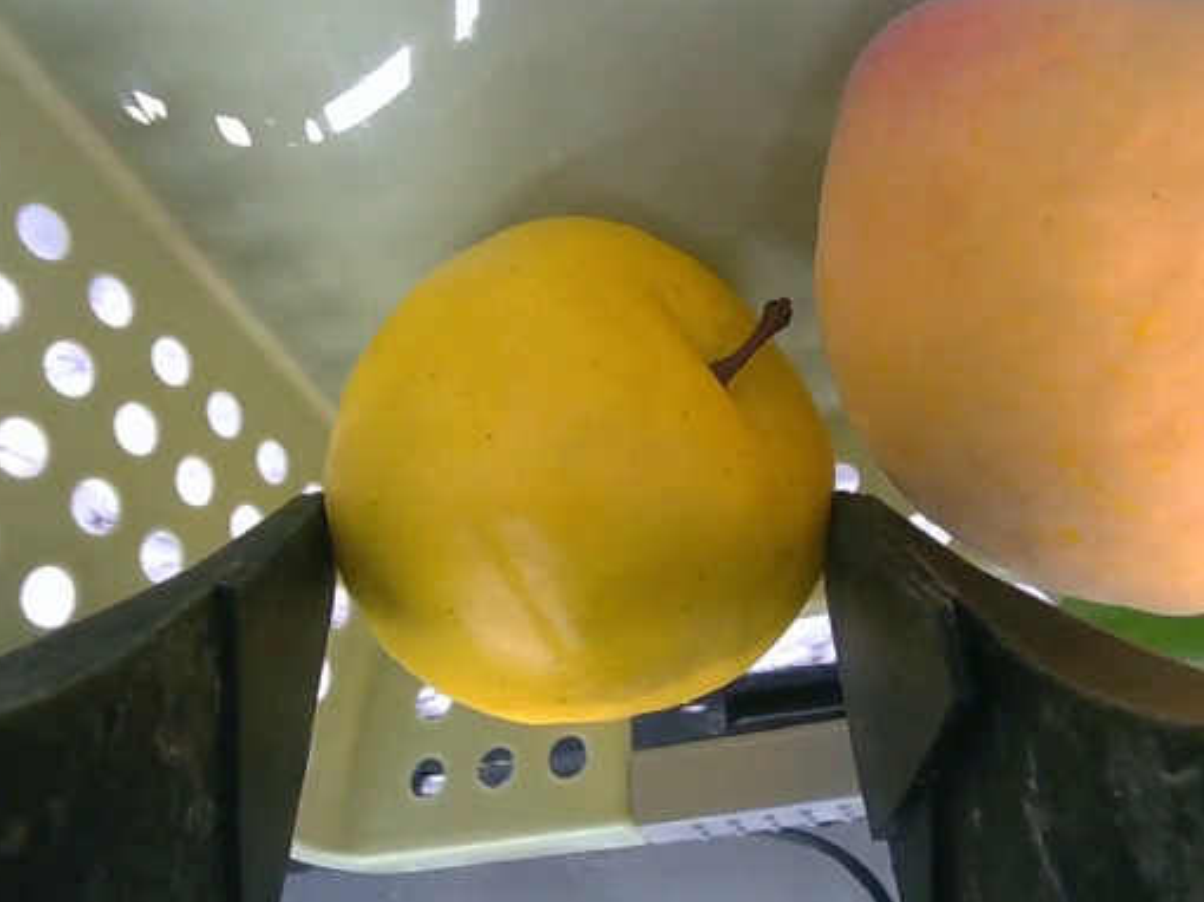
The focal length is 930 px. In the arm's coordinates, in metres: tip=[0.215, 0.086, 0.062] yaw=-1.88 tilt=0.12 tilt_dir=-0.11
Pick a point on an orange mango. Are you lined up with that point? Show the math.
Orange mango: pixel (1096, 277)
Spot straight below the gripper: (585, 510)
Error right in the picture ≈ 0.059 m
Error up in the picture ≈ 0.054 m
Picture right, in the arm's axes = (cos(yaw), sin(yaw)) = (cos(-1.88), sin(-1.88)) = (-0.304, -0.953)
Picture up, in the arm's axes = (-sin(yaw), cos(yaw)) = (0.953, -0.304)
Move = error right × picture right + error up × picture up = 0.059 × (-0.304, -0.953) + 0.054 × (0.953, -0.304) = (0.034, -0.073) m
New position = tip + move = (0.215, 0.086) + (0.034, -0.073) = (0.249, 0.013) m
Distance to move = √(0.034² + (-0.073)²) = 0.081 m
Lined up (within 0.02 m)? 0.081 ≥ 0.02, so no
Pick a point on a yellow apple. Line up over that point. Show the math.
Yellow apple: pixel (579, 466)
Spot straight below the gripper: (585, 510)
Error right in the picture ≈ 0.001 m
Error up in the picture ≈ 0.031 m
Picture right, in the arm's axes = (cos(yaw), sin(yaw)) = (cos(-1.88), sin(-1.88)) = (-0.304, -0.953)
Picture up, in the arm's axes = (-sin(yaw), cos(yaw)) = (0.953, -0.304)
Move = error right × picture right + error up × picture up = 0.001 × (-0.304, -0.953) + 0.031 × (0.953, -0.304) = (0.029, -0.010) m
New position = tip + move = (0.215, 0.086) + (0.029, -0.010) = (0.244, 0.076) m
Distance to move = √(0.029² + (-0.010)²) = 0.031 m
Lined up before the move (within 0.02 m)? 0.031 ≥ 0.02, so no
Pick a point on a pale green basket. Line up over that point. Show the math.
Pale green basket: pixel (107, 419)
Spot straight below the gripper: (585, 510)
Error right in the picture ≈ -0.074 m
Error up in the picture ≈ 0.013 m
Picture right, in the arm's axes = (cos(yaw), sin(yaw)) = (cos(-1.88), sin(-1.88)) = (-0.304, -0.953)
Picture up, in the arm's axes = (-sin(yaw), cos(yaw)) = (0.953, -0.304)
Move = error right × picture right + error up × picture up = -0.074 × (-0.304, -0.953) + 0.013 × (0.953, -0.304) = (0.035, 0.067) m
New position = tip + move = (0.215, 0.086) + (0.035, 0.067) = (0.250, 0.153) m
Distance to move = √(0.035² + 0.067²) = 0.076 m
Lined up before the move (within 0.02 m)? 0.076 ≥ 0.02, so no
